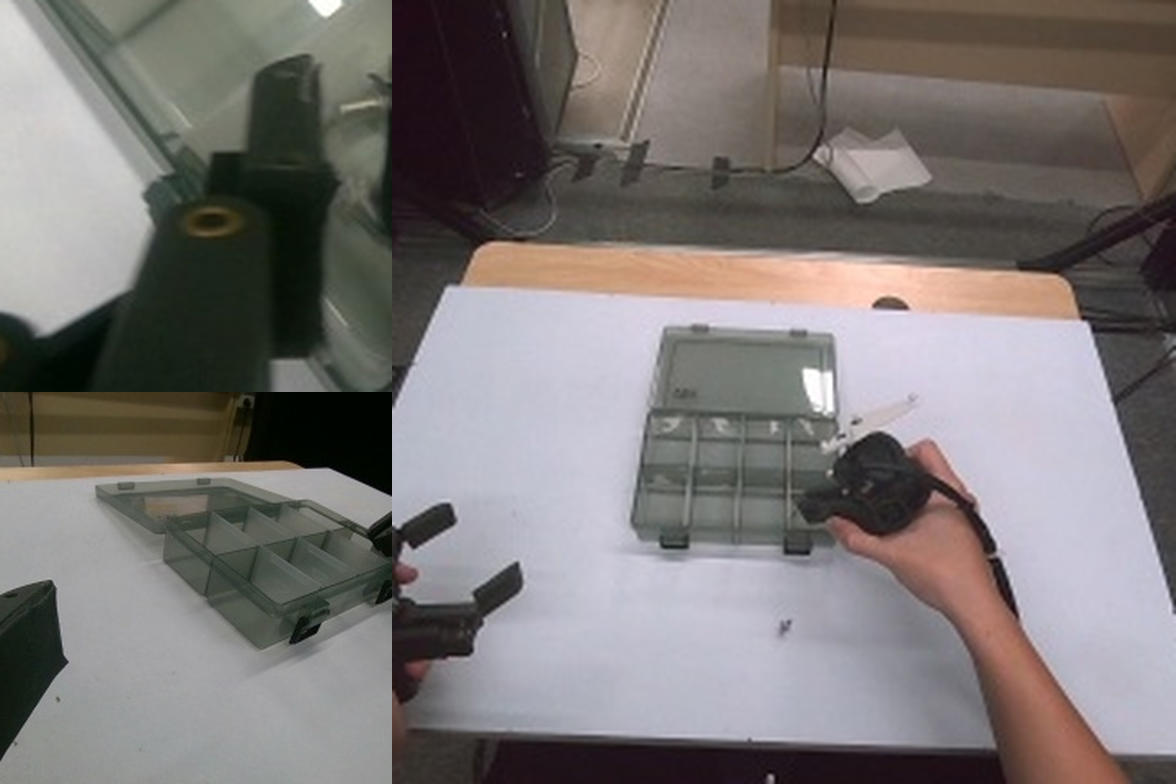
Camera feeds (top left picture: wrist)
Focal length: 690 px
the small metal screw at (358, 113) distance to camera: 14 centimetres.
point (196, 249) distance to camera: 7 centimetres.
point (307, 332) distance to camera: 8 centimetres.
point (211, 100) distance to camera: 16 centimetres.
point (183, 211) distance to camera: 8 centimetres.
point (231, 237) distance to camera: 7 centimetres.
